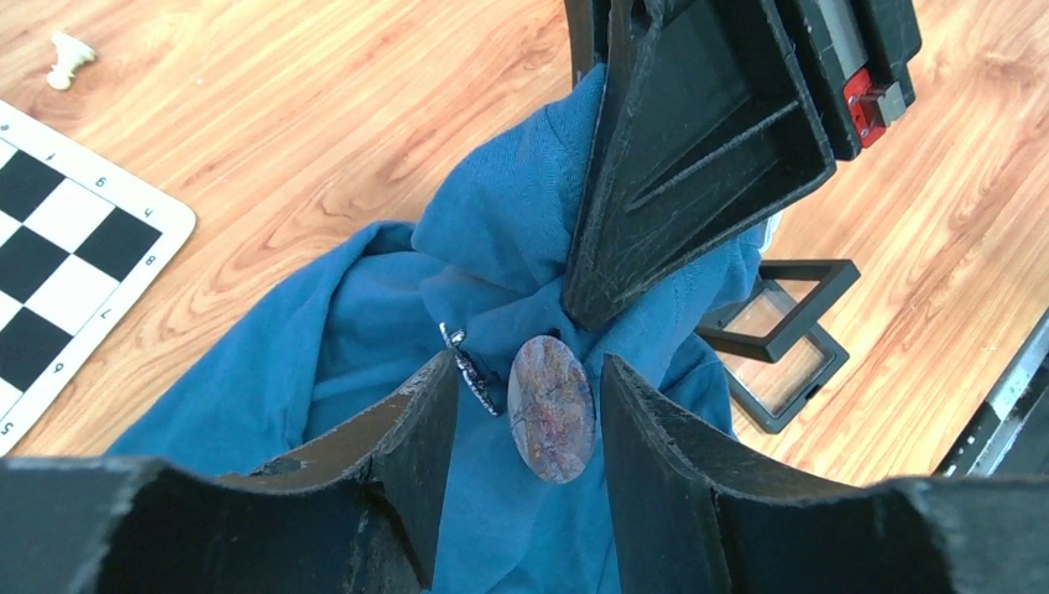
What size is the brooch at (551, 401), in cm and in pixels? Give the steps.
True size ≈ 4.4 cm
Edge pixels: (551, 337), (551, 483)
Size in pixels = 483 − 337 = 146 px
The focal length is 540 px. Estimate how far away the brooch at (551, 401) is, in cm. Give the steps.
Distance from the camera = focal length × true size / size in pixels = 540 × 4.4 / 146 = 16.3 cm
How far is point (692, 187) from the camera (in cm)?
14.5
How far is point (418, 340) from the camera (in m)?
0.286
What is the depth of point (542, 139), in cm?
13.8
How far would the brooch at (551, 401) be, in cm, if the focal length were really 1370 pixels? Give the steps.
Distance from the camera = focal length × true size / size in pixels = 1370 × 4.4 / 146 = 41.3 cm
